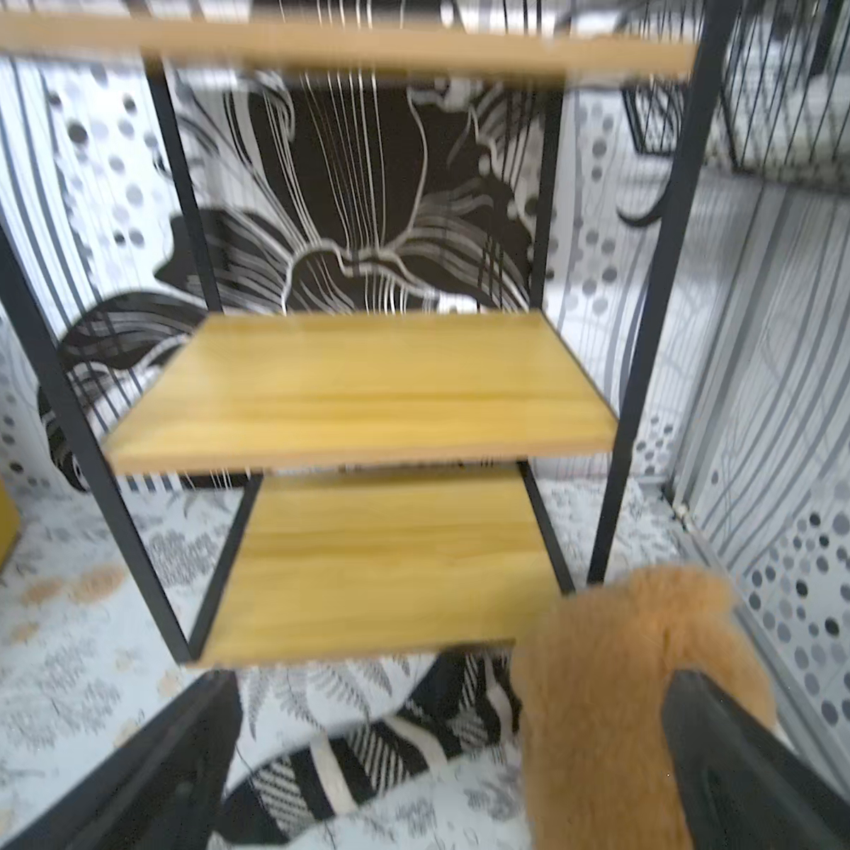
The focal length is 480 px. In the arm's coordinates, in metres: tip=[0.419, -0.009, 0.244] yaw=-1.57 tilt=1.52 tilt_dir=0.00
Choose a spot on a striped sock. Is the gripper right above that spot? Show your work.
Striped sock: at (367, 744)
Spot straight below the gripper: below the image
Offset right in the image ~ -0.047 m
Offset up in the image ~ 0.105 m
Image right, in the arm's axes = (cos(yaw), sin(yaw)) = (cos(-1.57), sin(-1.57)) = (0.001, -1.000)
Image up, in the arm's axes = (-sin(yaw), cos(yaw)) = (1.000, 0.001)
Move = offset right * image right + offset up * image up = -0.047 * (0.001, -1.000) + 0.105 * (1.000, 0.001) = (0.105, 0.047) m
Target = tip + move = (0.419, -0.009) + (0.105, 0.047) = (0.524, 0.038) m
Distance to move = sqrt(0.105**2 + 0.047**2) = 0.115 m
Lined up (within 0.02 m)? 0.115 >= 0.02, so no
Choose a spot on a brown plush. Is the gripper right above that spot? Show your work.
Brown plush: at (610, 663)
Spot straight below the gripper: below the image
Offset right in the image ~ 0.077 m
Offset up in the image ~ 0.088 m
Image right, in the arm's axes = (cos(yaw), sin(yaw)) = (cos(-1.57), sin(-1.57)) = (0.001, -1.000)
Image up, in the arm's axes = (-sin(yaw), cos(yaw)) = (1.000, 0.001)
Move = offset right * image right + offset up * image up = 0.077 * (0.001, -1.000) + 0.088 * (1.000, 0.001) = (0.088, -0.077) m
Target = tip + move = (0.419, -0.009) + (0.088, -0.077) = (0.507, -0.086) m
Distance to move = sqrt(0.088**2 + (-0.077)**2) = 0.117 m
Lined up (within 0.02 m)? 0.117 >= 0.02, so no
